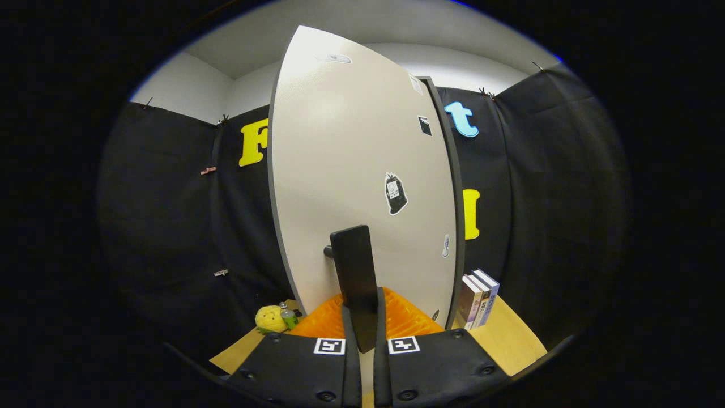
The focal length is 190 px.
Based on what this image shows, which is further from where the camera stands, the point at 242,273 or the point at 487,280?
the point at 242,273

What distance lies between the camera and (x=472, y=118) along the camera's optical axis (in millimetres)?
789

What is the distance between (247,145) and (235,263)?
30.28 inches

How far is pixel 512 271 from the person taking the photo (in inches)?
31.62

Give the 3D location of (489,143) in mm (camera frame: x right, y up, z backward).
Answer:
(679, 433, -795)

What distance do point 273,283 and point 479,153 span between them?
1382 millimetres

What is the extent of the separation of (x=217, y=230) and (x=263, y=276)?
1.317 ft

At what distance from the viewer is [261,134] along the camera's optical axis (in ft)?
2.740

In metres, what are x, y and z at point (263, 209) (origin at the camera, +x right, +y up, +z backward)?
(-0.532, 0.009, -0.851)

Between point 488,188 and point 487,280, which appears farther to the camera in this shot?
point 488,188

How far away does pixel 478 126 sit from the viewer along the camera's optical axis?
79.0cm

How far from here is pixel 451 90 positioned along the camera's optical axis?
78.2 centimetres

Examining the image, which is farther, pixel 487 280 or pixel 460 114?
pixel 460 114

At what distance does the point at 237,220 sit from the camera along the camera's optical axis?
830 millimetres

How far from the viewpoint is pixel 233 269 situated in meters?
0.817

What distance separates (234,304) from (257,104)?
1446 millimetres

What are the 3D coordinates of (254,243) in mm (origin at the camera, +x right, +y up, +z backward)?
(-591, -193, -841)

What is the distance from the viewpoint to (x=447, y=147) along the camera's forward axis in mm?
343

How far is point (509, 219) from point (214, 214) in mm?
1676

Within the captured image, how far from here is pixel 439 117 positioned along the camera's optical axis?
336 millimetres

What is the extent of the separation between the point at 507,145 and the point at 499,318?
3.301ft
